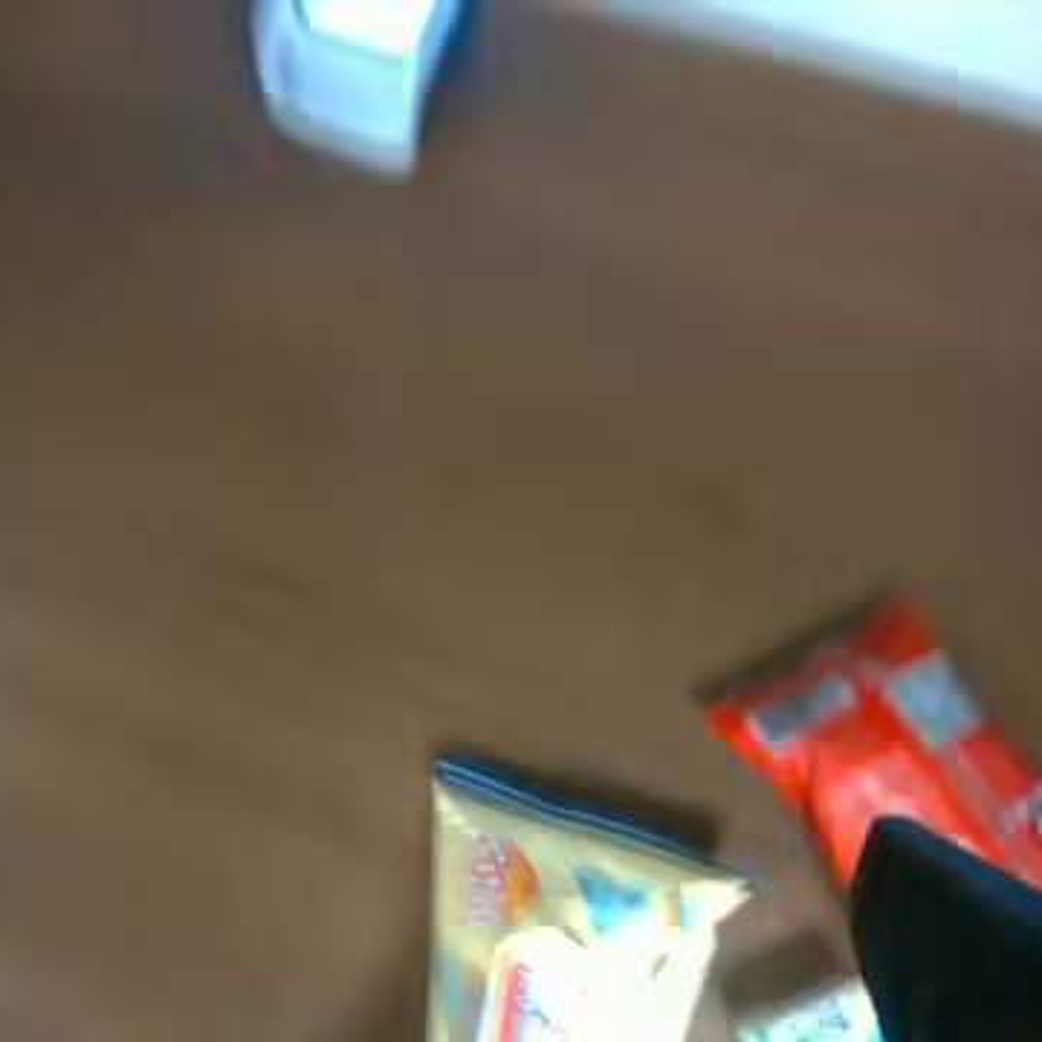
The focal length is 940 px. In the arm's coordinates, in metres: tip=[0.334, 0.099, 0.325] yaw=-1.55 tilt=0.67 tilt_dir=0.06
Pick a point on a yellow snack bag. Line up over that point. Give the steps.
Yellow snack bag: at (591, 927)
Spot straight below the gripper: (420, 777)
Offset right in the image ≈ 0.067 m
Offset up in the image ≈ -0.054 m
Image right, in the arm's axes = (cos(yaw), sin(yaw)) = (cos(-1.55), sin(-1.55)) = (0.021, -1.000)
Image up, in the arm's axes = (-sin(yaw), cos(yaw)) = (1.000, 0.021)
Move = offset right × image right + offset up × image up = 0.067 × (0.021, -1.000) + (-0.054) × (1.000, 0.021) = (-0.053, -0.068) m
New position = tip + move = (0.334, 0.099) + (-0.053, -0.068) = (0.281, 0.031) m
Length of the move = √((-0.053)² + (-0.068)²) = 0.086 m
Lined up before moving (within 0.02 m)? 0.086 ≥ 0.02, so no
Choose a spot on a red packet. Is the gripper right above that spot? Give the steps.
Red packet: at (953, 780)
Spot straight below the gripper: (420, 777)
Offset right in the image ≈ 0.214 m
Offset up in the image ≈ 0.002 m
Image right, in the arm's axes = (cos(yaw), sin(yaw)) = (cos(-1.55), sin(-1.55)) = (0.021, -1.000)
Image up, in the arm's axes = (-sin(yaw), cos(yaw)) = (1.000, 0.021)
Move = offset right × image right + offset up × image up = 0.214 × (0.021, -1.000) + 0.002 × (1.000, 0.021) = (0.006, -0.214) m
New position = tip + move = (0.334, 0.099) + (0.006, -0.214) = (0.340, -0.115) m
Length of the move = √(0.006² + (-0.214)²) = 0.214 m
Lined up (within 0.02 m)? 0.214 ≥ 0.02, so no
